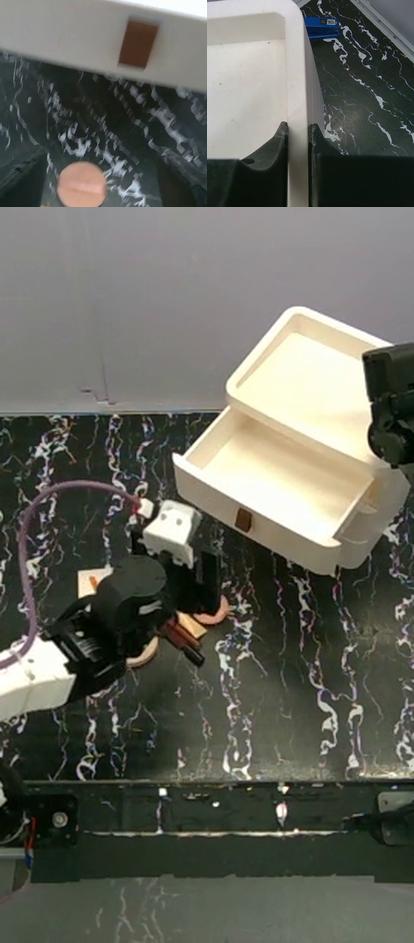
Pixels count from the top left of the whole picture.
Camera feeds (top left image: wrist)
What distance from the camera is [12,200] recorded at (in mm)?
91

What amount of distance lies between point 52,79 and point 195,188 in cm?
32.4

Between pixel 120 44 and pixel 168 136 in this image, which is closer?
pixel 120 44

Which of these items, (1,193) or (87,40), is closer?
(1,193)

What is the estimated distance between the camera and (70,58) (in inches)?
7.72

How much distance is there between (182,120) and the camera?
0.375 metres

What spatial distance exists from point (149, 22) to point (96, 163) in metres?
0.212

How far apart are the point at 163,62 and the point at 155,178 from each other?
7.42 inches

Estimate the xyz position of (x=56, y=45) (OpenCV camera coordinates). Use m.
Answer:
(-0.033, -0.041, 0.187)

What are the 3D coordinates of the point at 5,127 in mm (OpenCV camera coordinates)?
(-128, 31, 336)

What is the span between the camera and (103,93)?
1.253ft

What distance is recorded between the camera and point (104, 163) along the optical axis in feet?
1.073

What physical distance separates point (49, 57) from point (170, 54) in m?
0.089

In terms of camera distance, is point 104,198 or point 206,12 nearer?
point 206,12

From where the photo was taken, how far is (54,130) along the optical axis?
342 millimetres

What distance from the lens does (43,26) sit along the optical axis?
0.174 metres

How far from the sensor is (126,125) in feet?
1.179
